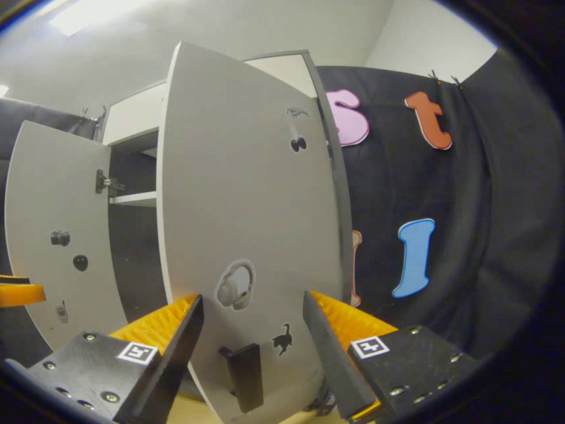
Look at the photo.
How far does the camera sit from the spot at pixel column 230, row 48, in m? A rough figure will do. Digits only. 1.25
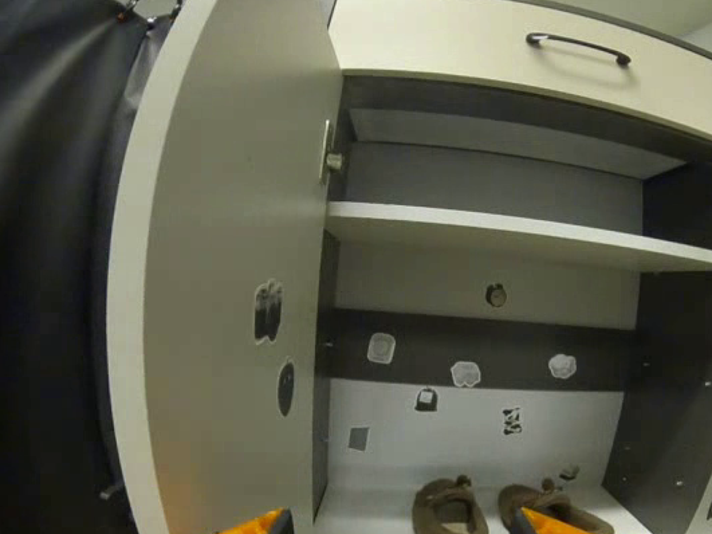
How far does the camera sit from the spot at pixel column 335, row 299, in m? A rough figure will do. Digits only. 0.61
